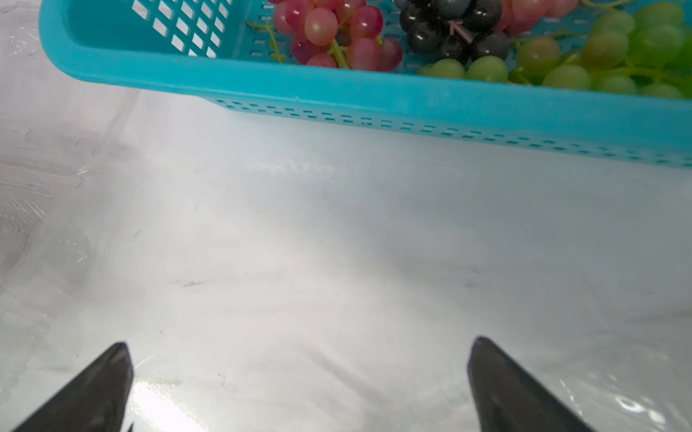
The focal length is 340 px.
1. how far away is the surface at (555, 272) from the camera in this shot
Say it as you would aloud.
Twenty centimetres
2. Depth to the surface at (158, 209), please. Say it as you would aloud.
Twenty-one centimetres
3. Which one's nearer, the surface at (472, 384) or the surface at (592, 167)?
The surface at (472, 384)
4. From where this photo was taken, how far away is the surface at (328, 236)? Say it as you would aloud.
Twenty centimetres
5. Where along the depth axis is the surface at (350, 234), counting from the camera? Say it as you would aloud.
Twenty centimetres
